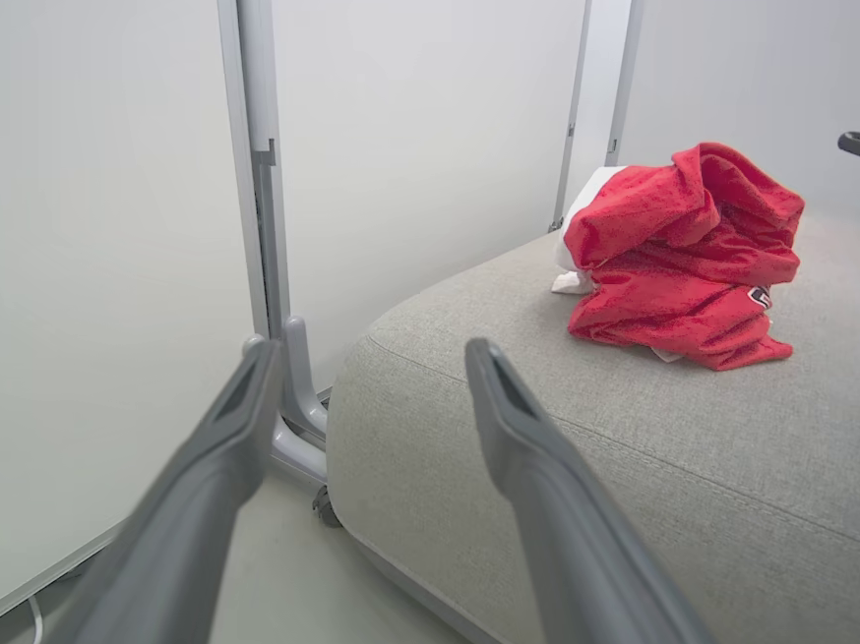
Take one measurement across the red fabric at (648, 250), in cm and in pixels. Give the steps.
Actual size ≈ 17.1 cm
Endpoints: (566, 244), (798, 262)
Size in the image = √((798 − 566)² + (262 − 244)²) = 233 px
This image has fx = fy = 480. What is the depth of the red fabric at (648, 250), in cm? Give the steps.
Depth = focal length × actual size / size in the image = 480 × 17.1 / 233 = 35.2 cm
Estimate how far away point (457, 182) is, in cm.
100.0
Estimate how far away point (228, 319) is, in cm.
64.4
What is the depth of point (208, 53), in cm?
52.9
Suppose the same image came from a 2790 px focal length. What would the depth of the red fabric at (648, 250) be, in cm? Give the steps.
Depth = focal length × actual size / size in the image = 2790 × 17.1 / 233 = 204.8 cm
